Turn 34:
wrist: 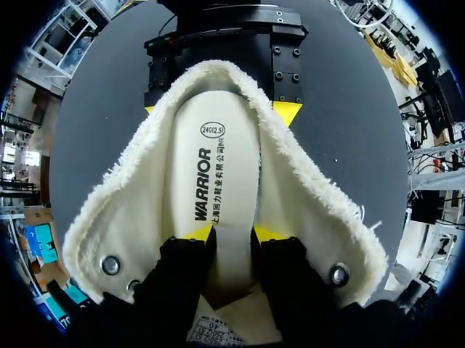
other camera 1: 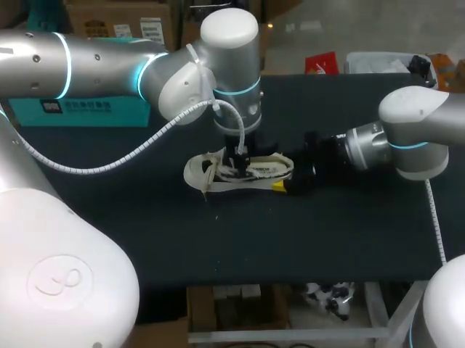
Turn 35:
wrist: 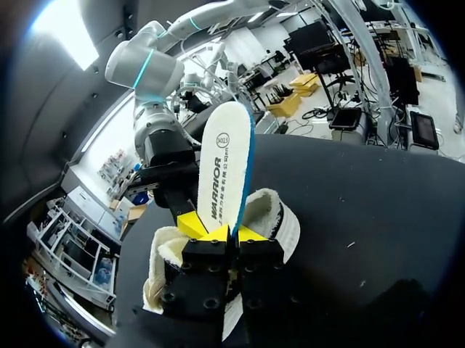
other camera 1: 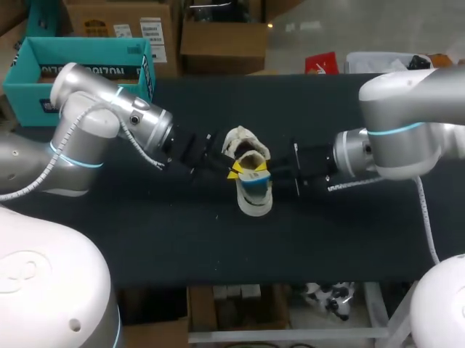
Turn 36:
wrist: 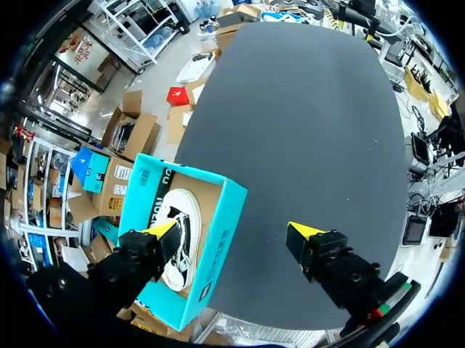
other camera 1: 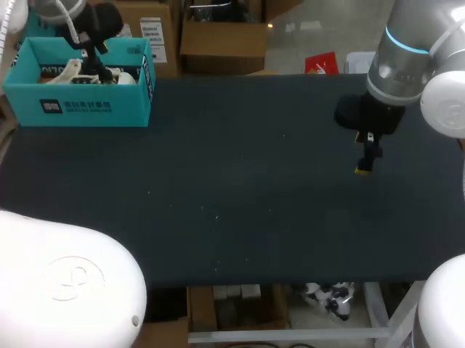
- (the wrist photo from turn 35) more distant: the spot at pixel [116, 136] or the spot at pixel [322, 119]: spot at pixel [116, 136]
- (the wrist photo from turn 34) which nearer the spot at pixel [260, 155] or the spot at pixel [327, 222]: spot at pixel [327, 222]
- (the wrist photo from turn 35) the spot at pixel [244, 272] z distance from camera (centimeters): 6
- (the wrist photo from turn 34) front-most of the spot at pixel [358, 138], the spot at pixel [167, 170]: spot at pixel [167, 170]
